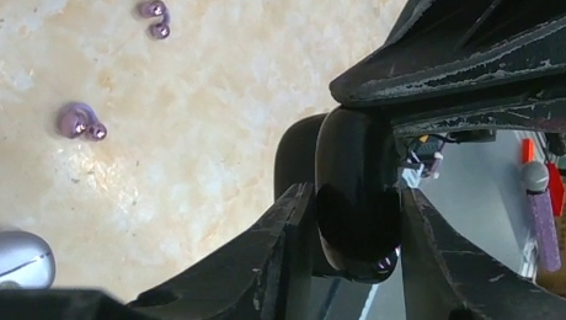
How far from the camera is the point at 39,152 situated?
0.357m

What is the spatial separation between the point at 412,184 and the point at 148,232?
1.244 ft

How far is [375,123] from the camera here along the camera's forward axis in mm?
144

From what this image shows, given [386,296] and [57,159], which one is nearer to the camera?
[57,159]

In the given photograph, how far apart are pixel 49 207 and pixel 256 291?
0.313 meters

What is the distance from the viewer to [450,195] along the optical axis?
29.93 inches

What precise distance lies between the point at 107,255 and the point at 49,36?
151 millimetres

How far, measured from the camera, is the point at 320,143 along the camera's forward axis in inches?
5.81

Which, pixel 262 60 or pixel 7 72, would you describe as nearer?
pixel 7 72

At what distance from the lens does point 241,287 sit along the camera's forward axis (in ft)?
0.269

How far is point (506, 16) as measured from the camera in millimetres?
147

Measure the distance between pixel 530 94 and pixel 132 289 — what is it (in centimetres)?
33.2

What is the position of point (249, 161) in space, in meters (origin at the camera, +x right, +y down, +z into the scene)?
(-0.028, 0.001, 0.483)

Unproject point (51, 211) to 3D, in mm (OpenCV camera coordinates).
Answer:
(-145, 32, 360)

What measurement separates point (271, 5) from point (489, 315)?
1.560 feet

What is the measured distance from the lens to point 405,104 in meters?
0.147

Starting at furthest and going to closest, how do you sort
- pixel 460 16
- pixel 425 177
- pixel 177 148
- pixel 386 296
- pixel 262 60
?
pixel 425 177 → pixel 386 296 → pixel 262 60 → pixel 177 148 → pixel 460 16

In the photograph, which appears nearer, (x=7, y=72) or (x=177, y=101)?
(x=7, y=72)

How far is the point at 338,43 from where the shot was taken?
0.583 m

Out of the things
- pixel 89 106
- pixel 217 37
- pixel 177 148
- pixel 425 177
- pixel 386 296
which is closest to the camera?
pixel 89 106

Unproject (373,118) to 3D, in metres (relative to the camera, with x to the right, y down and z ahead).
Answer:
(0.025, -0.011, 0.145)

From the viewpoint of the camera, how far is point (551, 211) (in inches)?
39.87

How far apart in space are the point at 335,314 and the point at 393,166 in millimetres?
439
